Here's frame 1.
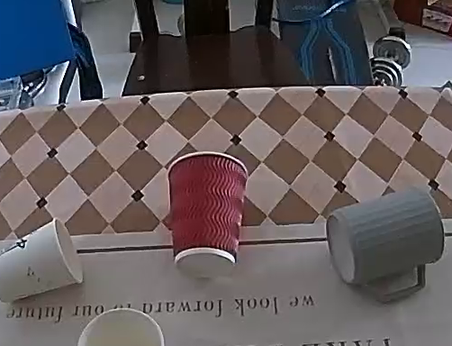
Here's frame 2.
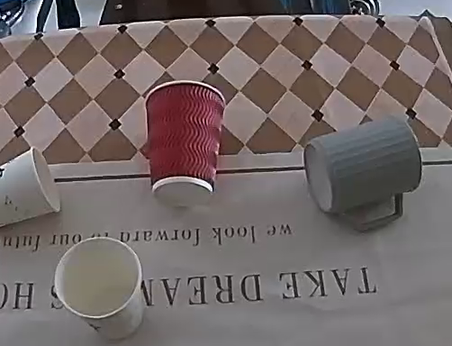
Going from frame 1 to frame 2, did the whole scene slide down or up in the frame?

up

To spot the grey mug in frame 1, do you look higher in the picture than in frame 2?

no

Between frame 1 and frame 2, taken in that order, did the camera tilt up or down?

down

